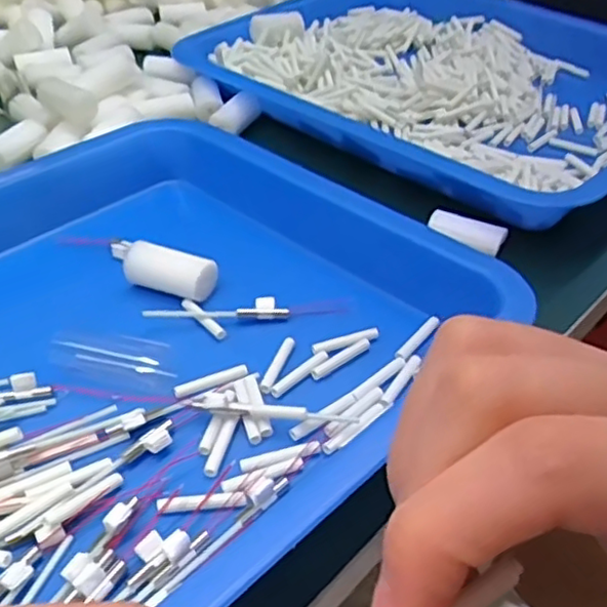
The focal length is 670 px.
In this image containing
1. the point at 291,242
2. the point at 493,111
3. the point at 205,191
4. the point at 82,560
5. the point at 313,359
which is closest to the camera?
the point at 82,560

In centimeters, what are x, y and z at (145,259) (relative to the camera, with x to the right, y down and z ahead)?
(-7.4, -2.0, 32.2)

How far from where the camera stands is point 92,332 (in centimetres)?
30.2

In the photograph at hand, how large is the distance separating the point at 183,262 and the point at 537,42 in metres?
0.388

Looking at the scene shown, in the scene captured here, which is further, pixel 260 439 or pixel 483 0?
pixel 483 0

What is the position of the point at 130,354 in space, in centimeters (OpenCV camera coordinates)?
(-7.4, 2.2, 29.0)

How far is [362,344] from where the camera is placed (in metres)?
0.290

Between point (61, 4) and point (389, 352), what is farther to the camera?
point (61, 4)

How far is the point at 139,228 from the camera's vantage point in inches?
15.24

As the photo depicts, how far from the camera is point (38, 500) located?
0.228 m

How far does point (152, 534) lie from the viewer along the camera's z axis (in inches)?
8.50

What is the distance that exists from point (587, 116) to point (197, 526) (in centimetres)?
38.7

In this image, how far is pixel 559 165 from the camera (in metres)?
0.399

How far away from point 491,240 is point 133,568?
238 mm

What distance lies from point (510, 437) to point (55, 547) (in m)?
0.174

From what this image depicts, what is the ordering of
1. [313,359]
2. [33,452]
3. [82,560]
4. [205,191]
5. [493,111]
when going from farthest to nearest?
[493,111], [205,191], [313,359], [33,452], [82,560]

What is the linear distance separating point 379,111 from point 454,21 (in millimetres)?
180

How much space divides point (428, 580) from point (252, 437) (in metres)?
0.158

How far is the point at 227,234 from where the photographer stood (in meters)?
0.376

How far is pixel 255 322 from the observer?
0.304 meters

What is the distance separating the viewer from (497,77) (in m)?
0.502

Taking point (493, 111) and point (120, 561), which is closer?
point (120, 561)

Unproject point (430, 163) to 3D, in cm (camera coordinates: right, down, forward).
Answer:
(7.1, -7.7, 38.1)
